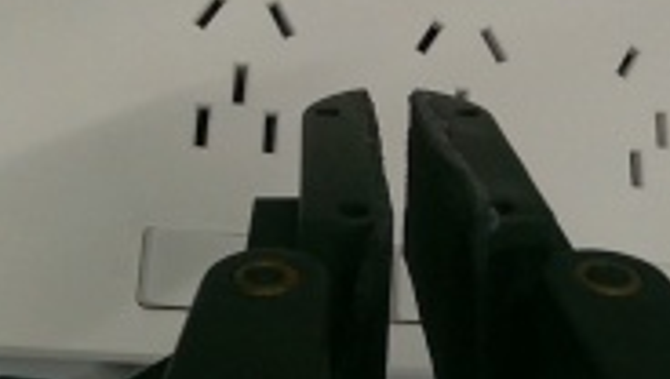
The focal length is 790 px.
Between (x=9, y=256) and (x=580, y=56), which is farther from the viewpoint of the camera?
(x=580, y=56)

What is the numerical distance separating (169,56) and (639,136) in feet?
0.316

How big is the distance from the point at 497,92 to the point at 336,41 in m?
0.034

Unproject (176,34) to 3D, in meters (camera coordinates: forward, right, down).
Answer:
(0.150, -0.030, -0.030)

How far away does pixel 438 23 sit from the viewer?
160 millimetres

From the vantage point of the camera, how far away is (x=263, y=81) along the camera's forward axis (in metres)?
0.151

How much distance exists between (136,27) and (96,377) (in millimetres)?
66

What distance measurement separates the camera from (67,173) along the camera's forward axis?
14.1 cm

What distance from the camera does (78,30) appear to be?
14.7 cm

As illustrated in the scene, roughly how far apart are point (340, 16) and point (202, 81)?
31 millimetres

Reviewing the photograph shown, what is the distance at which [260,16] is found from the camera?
154 mm

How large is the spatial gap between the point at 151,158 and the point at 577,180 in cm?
8.3

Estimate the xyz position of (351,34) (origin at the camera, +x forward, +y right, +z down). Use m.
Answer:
(0.156, 0.003, -0.031)

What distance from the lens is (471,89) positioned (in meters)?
0.159

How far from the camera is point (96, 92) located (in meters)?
0.145

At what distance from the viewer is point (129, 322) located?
0.138 meters

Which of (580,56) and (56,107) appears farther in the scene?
(580,56)

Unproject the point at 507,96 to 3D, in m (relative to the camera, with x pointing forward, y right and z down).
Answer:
(0.160, 0.035, -0.019)

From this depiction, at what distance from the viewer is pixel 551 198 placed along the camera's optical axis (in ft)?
0.513
